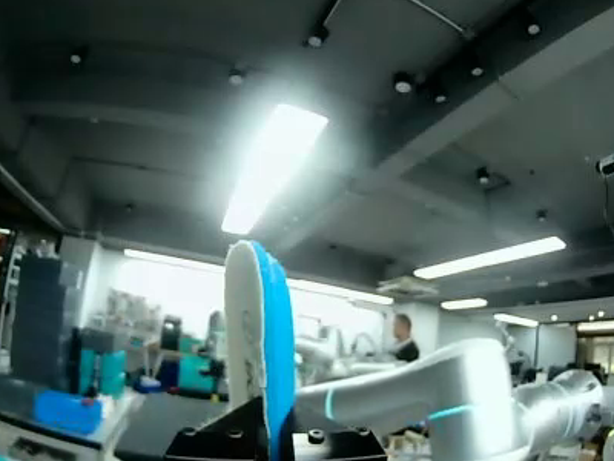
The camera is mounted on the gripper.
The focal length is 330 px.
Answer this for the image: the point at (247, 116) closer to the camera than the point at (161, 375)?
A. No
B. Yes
B
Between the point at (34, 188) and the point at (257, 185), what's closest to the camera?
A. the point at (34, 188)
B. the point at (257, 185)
B
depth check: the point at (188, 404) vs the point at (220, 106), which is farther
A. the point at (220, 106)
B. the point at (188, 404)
A
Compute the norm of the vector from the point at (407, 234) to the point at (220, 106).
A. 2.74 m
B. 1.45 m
A
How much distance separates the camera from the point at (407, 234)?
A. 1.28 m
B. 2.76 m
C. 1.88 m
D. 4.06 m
D
